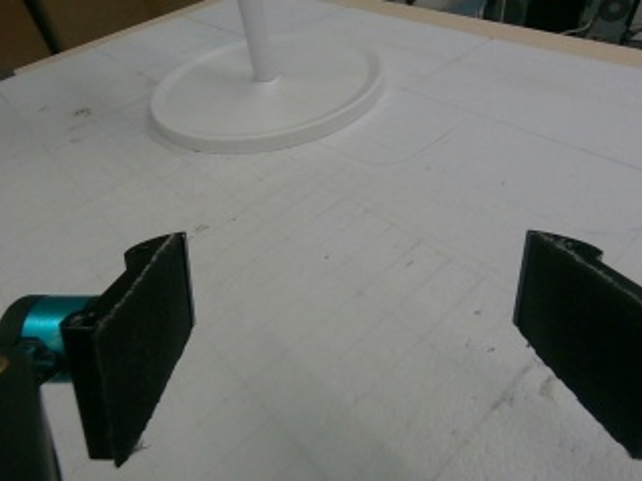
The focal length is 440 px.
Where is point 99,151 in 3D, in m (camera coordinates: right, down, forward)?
(-0.183, -0.074, 0.352)

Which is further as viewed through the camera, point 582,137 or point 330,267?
point 582,137

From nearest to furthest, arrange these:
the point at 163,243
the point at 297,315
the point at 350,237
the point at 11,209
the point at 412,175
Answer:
the point at 163,243 < the point at 297,315 < the point at 350,237 < the point at 412,175 < the point at 11,209

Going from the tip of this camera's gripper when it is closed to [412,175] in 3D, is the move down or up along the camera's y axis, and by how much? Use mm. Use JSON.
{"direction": "up", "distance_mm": 48}

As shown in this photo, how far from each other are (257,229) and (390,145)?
11.7 cm

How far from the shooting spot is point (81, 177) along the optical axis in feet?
1.073

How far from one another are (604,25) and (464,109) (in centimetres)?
150.4

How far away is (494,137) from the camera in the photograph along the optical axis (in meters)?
0.302

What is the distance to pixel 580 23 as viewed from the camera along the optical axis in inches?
57.39

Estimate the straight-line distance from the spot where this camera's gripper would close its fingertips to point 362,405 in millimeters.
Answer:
88

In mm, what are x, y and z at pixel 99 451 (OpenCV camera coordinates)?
(-35, 34, 68)

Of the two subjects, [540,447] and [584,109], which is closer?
[540,447]

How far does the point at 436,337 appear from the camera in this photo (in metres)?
0.194

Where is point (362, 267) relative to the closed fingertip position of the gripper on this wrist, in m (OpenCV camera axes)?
(0.016, 0.008, 0.116)

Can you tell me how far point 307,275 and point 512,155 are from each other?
6.28 inches

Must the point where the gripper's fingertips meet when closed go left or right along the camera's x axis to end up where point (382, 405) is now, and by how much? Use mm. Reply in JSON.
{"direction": "right", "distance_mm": 19}

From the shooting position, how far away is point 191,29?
556mm

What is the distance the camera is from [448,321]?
0.200 meters

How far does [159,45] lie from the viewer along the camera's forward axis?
1.717 feet

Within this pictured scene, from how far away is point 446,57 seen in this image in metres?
0.404

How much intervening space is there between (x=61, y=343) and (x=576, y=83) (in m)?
0.389

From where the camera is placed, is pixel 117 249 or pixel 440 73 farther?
pixel 440 73

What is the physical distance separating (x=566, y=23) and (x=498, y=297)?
64.06 inches

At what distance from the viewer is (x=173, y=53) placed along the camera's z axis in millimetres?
499

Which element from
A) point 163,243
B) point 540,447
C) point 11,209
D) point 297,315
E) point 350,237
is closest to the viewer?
point 163,243

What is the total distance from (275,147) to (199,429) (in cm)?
20.6

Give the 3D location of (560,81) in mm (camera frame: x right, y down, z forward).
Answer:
(189, -126, 347)
